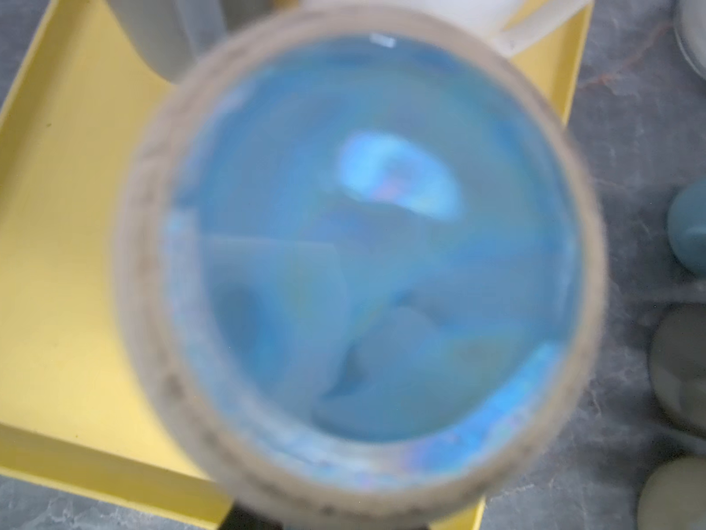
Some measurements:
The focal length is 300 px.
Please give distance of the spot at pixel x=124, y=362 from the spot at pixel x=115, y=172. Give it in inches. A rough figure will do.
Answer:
Approx. 3 in
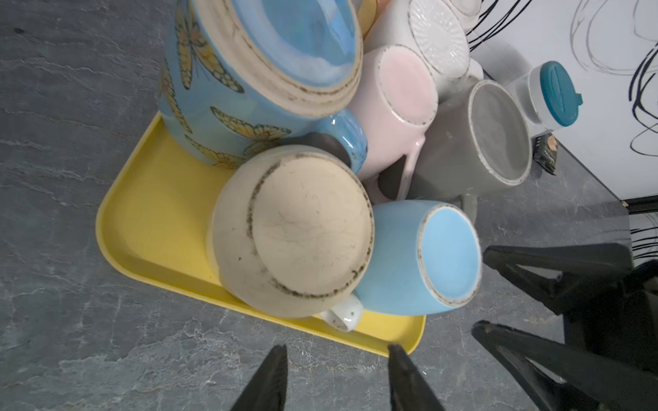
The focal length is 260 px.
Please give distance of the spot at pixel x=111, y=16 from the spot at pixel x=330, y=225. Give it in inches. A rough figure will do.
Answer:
Approx. 8 in
